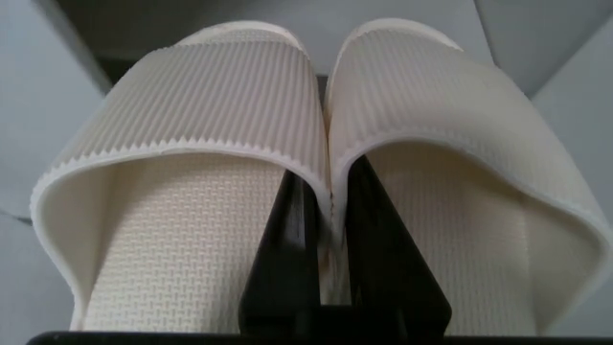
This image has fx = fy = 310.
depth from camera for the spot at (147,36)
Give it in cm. 25.6cm
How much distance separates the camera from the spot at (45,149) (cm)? 24.0cm
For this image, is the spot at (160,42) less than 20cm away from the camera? No
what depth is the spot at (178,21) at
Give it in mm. 260mm
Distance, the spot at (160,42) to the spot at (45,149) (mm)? 122mm
